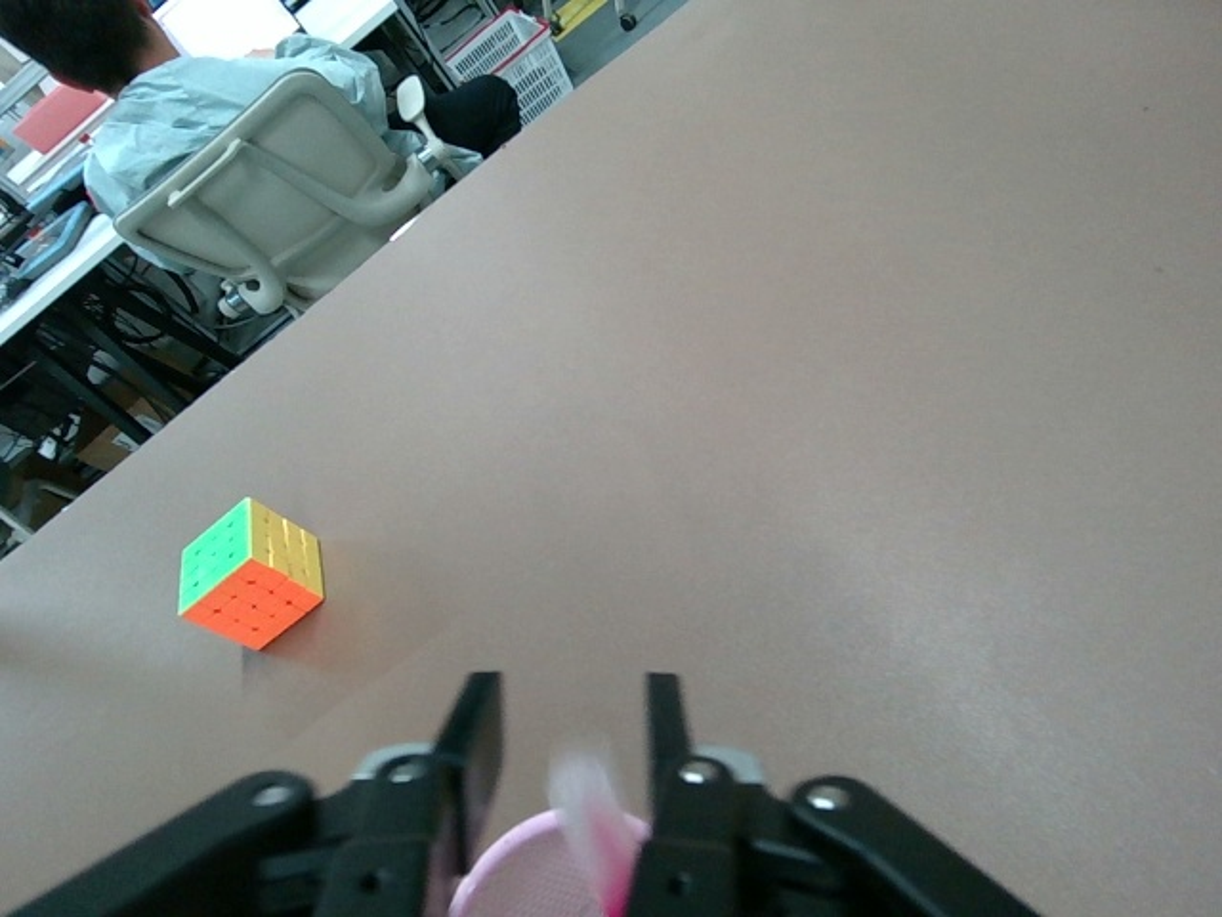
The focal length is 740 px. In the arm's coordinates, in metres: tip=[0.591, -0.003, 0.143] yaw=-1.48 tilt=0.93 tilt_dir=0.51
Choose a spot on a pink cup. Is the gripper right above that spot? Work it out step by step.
Pink cup: at (554, 870)
Going straight down, the gripper lands at: (783, 877)
Gap right in the picture: about -0.049 m
Gap up in the picture: about -0.006 m
Picture right, in the arm's axes = (cos(yaw), sin(yaw)) = (cos(-1.48), sin(-1.48)) = (0.091, -0.996)
Picture up, in the arm's axes = (-sin(yaw), cos(yaw)) = (0.996, 0.091)
Move = gap right * picture right + gap up * picture up = -0.049 * (0.091, -0.996) + (-0.006) * (0.996, 0.091) = (-0.010, 0.048) m
Target = tip + move = (0.591, -0.003) + (-0.010, 0.048) = (0.581, 0.045) m
Length of the move = sqrt((-0.010)^2 + 0.048^2) = 0.049 m
Lined up (within 0.02 m)? 0.049 >= 0.02, so no
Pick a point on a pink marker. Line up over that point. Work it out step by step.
Pink marker: at (596, 824)
Going straight down, the gripper lands at: (783, 877)
Gap right in the picture: about -0.021 m
Gap up in the picture: about -0.002 m
Picture right, in the arm's axes = (cos(yaw), sin(yaw)) = (cos(-1.48), sin(-1.48)) = (0.091, -0.996)
Picture up, in the arm's axes = (-sin(yaw), cos(yaw)) = (0.996, 0.091)
Move = gap right * picture right + gap up * picture up = -0.021 * (0.091, -0.996) + (-0.002) * (0.996, 0.091) = (-0.004, 0.021) m
Target = tip + move = (0.591, -0.003) + (-0.004, 0.021) = (0.587, 0.018) m
Length of the move = sqrt((-0.004)^2 + 0.021^2) = 0.021 m
Already lined up (within 0.02 m)? 0.021 >= 0.02, so no
